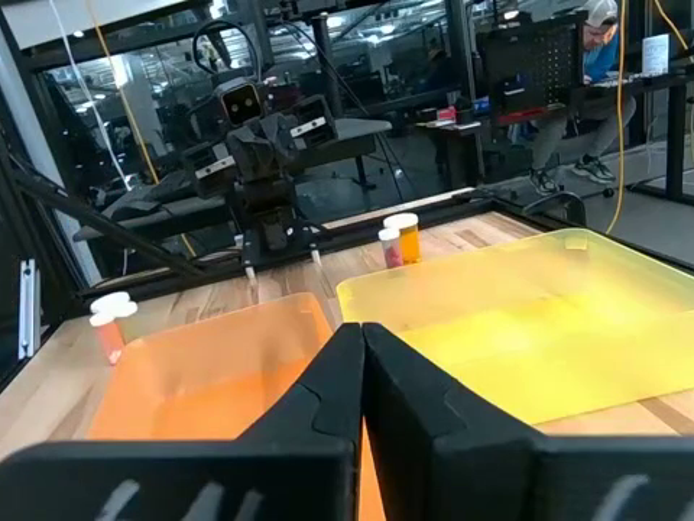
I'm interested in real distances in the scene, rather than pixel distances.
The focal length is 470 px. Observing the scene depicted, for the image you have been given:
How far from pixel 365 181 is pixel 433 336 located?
3.684m

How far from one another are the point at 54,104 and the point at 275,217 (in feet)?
11.696

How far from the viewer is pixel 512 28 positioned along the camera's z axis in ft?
7.120

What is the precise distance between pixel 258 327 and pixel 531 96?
2302mm

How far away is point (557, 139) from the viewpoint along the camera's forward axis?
9.573ft

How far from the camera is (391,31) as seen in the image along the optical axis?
3.523 meters

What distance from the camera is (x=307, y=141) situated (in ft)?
1.921

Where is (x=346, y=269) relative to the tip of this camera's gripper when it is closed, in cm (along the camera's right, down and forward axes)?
(-0.7, -0.6, 56.2)

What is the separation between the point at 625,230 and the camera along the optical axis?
2.738 metres

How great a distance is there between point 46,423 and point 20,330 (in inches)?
9.96

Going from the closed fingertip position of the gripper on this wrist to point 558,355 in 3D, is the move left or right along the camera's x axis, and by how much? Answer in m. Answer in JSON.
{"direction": "right", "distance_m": 0.132}

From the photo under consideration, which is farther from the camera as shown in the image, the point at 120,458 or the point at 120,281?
the point at 120,281

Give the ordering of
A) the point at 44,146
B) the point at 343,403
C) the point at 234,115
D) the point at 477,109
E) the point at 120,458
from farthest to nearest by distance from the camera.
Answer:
the point at 44,146
the point at 477,109
the point at 234,115
the point at 343,403
the point at 120,458

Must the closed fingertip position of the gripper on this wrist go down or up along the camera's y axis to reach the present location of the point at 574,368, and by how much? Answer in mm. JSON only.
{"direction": "down", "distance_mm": 53}

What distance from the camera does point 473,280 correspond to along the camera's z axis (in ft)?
1.553

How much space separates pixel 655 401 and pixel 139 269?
31.44 inches

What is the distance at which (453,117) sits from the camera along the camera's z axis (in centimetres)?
265.9

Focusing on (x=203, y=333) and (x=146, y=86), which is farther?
(x=146, y=86)

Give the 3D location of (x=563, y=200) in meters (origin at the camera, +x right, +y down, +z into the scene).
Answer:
(0.309, -0.086, 0.687)

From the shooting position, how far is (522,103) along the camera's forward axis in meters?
2.342

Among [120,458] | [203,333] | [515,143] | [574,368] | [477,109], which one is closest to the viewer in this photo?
[120,458]

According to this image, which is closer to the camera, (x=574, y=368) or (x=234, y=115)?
(x=574, y=368)

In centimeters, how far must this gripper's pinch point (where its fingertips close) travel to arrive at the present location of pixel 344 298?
34.2

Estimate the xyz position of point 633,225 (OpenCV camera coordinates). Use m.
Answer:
(1.655, -0.204, 2.782)

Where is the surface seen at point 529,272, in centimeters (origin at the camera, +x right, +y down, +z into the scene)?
(18.1, 1.2, 47.4)

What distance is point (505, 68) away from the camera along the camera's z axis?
224.2 cm

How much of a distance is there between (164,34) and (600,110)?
2920 mm
